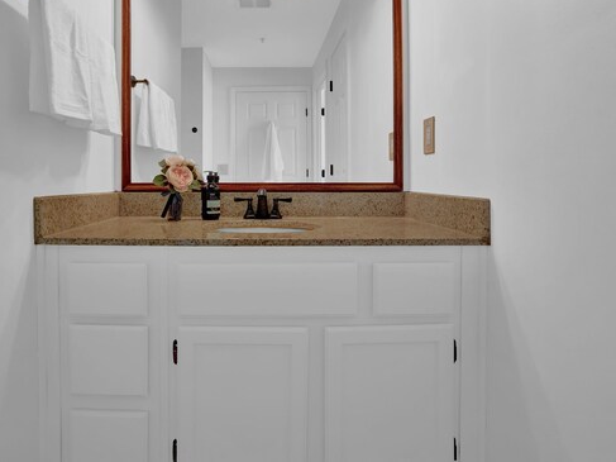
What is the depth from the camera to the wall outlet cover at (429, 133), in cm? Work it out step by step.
Edges: (429, 117), (429, 155)
Actual size parallel to the image plane ≈ 13.8 cm
Size in pixels = 155 − 117 = 38 px
Focal length ≈ 440 px
Depth = focal length × actual size / size in pixels = 440 × 13.8 / 38 = 159.8 cm
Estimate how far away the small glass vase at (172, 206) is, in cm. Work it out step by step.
Edges: (172, 192), (172, 221)
Actual size parallel to the image plane ≈ 11.2 cm
Size in pixels = 221 − 192 = 29 px
Depth = focal length × actual size / size in pixels = 440 × 11.2 / 29 = 169.9 cm
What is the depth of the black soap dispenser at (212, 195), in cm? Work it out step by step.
Edges: (211, 171), (211, 220)
Actual size parallel to the image plane ≈ 19.4 cm
Size in pixels = 220 − 171 = 49 px
Depth = focal length × actual size / size in pixels = 440 × 19.4 / 49 = 174.2 cm
